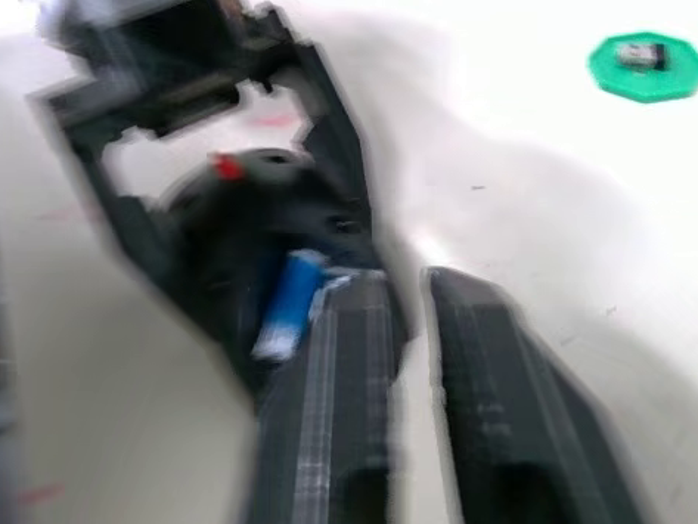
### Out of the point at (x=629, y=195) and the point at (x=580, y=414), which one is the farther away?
The point at (x=629, y=195)

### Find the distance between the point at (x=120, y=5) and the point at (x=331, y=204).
9.1 cm

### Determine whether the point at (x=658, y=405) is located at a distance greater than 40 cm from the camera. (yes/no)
No

